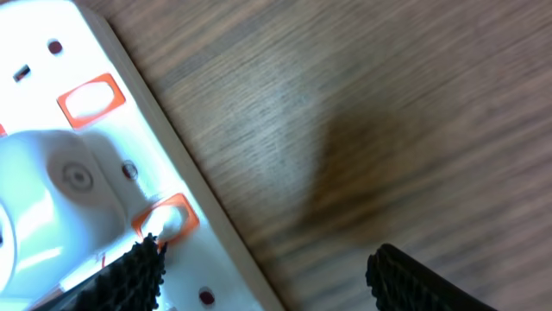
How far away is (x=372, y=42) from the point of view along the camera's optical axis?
0.113 metres

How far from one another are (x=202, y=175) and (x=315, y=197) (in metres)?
0.051

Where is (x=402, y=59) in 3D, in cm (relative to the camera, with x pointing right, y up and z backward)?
(5.2, 3.8, -11.1)

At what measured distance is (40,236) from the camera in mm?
73

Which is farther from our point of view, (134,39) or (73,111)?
(134,39)

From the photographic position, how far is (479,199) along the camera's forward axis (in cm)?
11.0

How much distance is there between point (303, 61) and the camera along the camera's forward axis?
0.117 metres

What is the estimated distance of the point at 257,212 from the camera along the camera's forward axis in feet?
0.402

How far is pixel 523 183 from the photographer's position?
108 mm

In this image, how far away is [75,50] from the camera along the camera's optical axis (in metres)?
0.109

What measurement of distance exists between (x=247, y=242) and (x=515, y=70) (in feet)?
0.417

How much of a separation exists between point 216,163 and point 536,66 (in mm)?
131

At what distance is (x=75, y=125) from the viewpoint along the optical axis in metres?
0.105

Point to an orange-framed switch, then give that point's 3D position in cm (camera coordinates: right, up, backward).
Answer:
(164, 219), at (-4.1, -2.5, -10.5)

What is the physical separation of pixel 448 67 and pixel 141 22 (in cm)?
13.2

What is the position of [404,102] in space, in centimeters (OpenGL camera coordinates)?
(5.2, 2.1, -11.2)

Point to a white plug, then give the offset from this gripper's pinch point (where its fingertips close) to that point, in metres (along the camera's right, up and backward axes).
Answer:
(59, 187), offset (-0.058, 0.026, 0.020)
